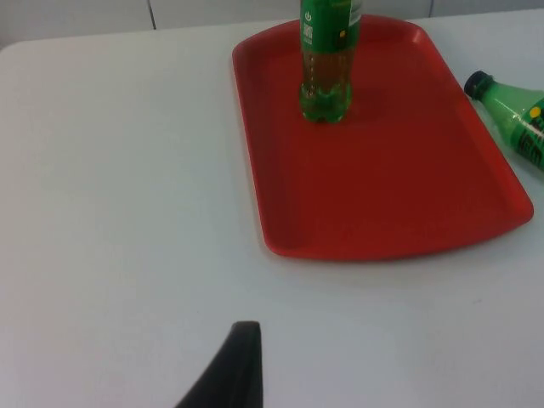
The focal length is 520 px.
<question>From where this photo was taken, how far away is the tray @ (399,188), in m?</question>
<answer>Roughly 0.525 meters.</answer>
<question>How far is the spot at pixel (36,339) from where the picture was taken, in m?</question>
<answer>Maybe 0.428 meters.</answer>
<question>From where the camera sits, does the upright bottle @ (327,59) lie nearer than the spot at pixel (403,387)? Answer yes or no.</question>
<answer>no</answer>
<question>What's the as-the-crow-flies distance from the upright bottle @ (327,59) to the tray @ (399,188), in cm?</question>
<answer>My estimate is 14.8 centimeters.</answer>
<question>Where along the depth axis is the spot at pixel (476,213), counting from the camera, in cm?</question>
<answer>Depth: 50.2 centimeters.</answer>
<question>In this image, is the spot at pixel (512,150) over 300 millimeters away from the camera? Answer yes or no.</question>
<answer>yes</answer>
